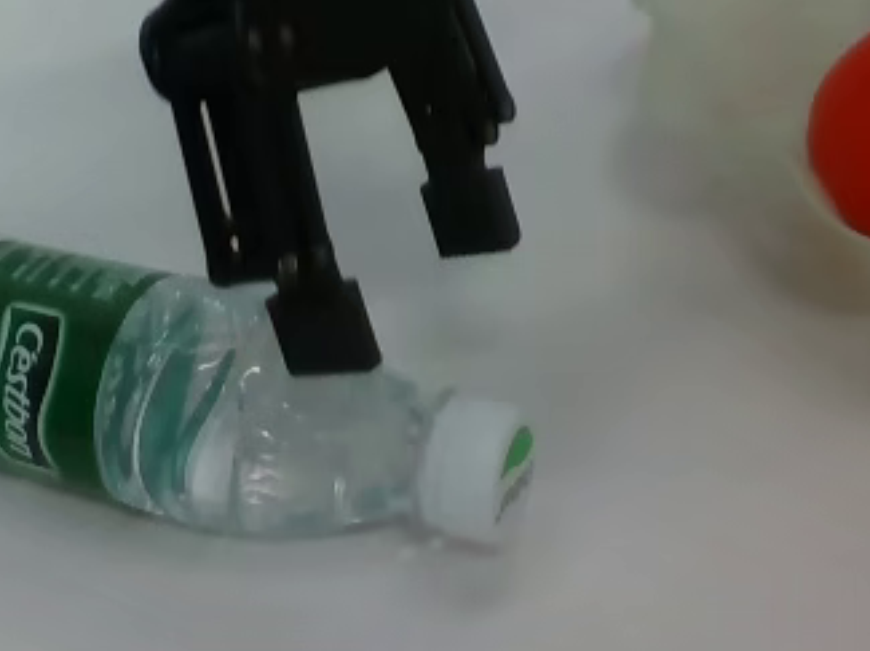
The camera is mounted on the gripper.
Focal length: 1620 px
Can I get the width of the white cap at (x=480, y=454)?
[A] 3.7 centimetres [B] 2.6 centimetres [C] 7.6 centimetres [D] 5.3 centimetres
[B] 2.6 centimetres
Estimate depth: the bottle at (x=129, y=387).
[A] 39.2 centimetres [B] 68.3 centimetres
[A] 39.2 centimetres
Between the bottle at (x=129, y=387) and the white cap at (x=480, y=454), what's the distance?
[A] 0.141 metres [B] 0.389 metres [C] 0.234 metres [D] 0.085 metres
[D] 0.085 metres
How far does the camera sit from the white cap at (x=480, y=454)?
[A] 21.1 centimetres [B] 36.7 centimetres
[B] 36.7 centimetres
